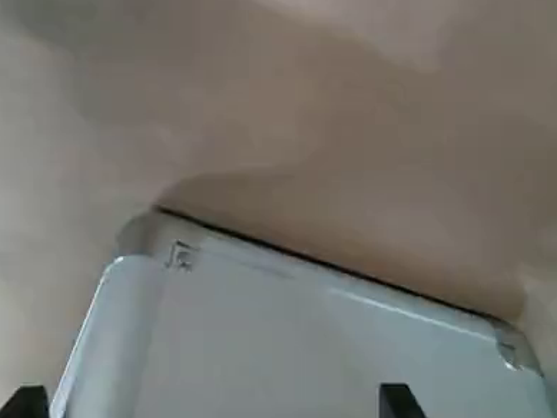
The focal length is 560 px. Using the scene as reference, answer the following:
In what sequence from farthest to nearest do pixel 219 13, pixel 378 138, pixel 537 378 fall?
pixel 537 378, pixel 378 138, pixel 219 13

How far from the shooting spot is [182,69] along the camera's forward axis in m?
0.145

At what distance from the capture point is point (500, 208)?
0.174 meters

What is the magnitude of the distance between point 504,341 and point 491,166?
0.074m

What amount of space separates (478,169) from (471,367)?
6.9 centimetres

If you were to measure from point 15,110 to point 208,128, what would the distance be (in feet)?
0.189

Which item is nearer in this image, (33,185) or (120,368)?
(120,368)

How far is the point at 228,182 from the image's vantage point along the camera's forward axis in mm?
174

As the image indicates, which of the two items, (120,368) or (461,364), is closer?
(120,368)

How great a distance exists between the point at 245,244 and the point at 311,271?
0.024 m

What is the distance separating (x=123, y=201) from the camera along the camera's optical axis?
18.3 cm

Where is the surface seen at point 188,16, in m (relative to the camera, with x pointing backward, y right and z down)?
(-0.134, -0.022, -0.047)

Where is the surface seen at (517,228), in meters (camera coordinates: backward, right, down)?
(-0.180, 0.076, 0.006)

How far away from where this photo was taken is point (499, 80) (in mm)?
142

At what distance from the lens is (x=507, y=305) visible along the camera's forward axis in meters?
0.210

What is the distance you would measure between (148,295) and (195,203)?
0.128 feet

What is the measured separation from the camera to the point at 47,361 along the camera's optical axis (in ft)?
0.884

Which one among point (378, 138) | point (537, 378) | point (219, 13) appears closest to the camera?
point (219, 13)

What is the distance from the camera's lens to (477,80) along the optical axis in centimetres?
14.2

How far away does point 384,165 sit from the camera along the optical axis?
0.165 m

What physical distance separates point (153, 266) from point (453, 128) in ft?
0.304

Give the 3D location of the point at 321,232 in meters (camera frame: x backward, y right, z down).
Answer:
(-0.188, 0.014, 0.008)

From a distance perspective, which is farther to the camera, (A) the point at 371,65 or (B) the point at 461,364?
(B) the point at 461,364
